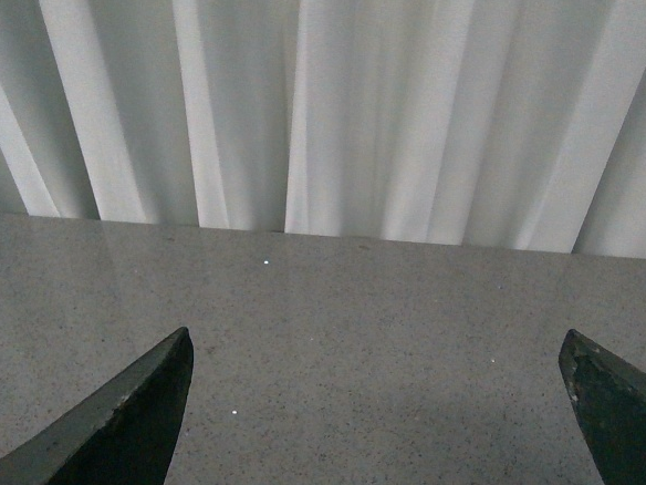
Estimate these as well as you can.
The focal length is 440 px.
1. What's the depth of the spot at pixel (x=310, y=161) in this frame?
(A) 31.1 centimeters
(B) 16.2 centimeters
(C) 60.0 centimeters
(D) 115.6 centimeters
(C) 60.0 centimeters
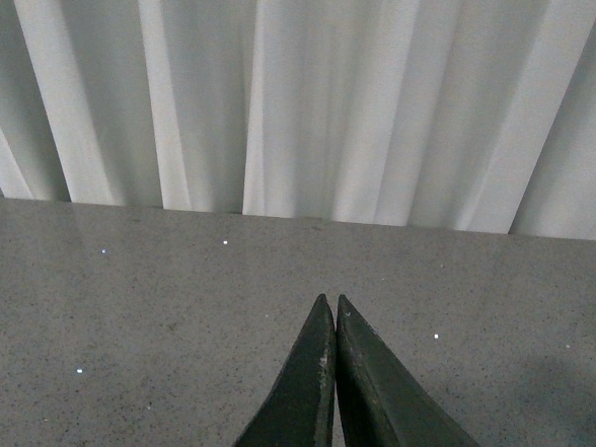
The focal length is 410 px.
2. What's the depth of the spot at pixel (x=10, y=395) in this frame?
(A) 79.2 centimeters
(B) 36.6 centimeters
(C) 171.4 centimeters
(B) 36.6 centimeters
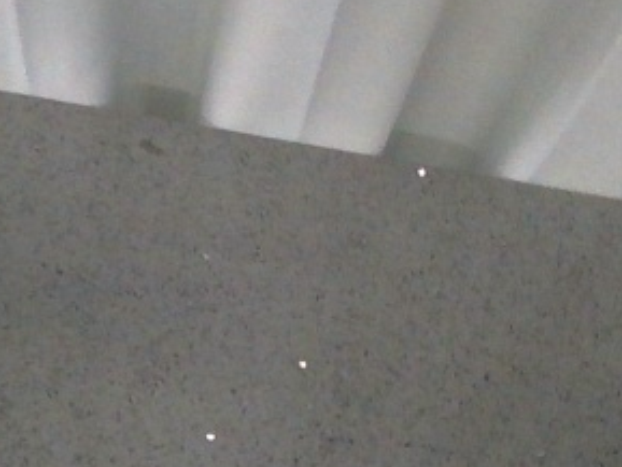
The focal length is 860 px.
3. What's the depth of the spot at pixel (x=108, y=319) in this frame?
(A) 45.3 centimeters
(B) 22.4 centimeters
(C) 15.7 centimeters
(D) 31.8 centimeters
(A) 45.3 centimeters
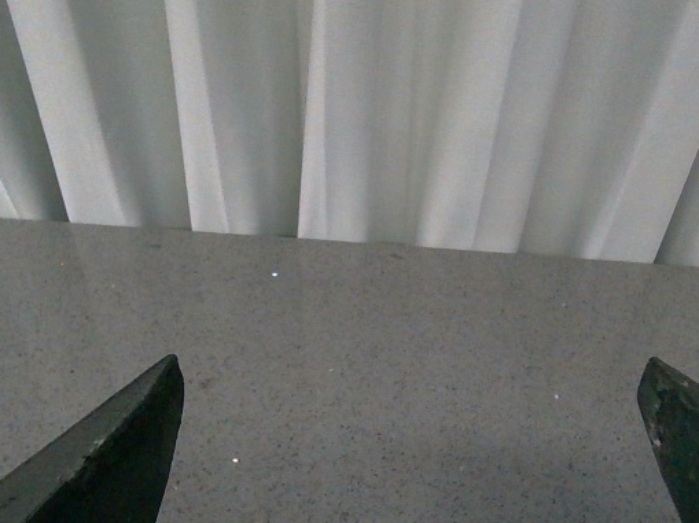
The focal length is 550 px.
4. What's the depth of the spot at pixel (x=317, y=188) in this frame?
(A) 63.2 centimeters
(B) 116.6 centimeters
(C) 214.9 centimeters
(A) 63.2 centimeters
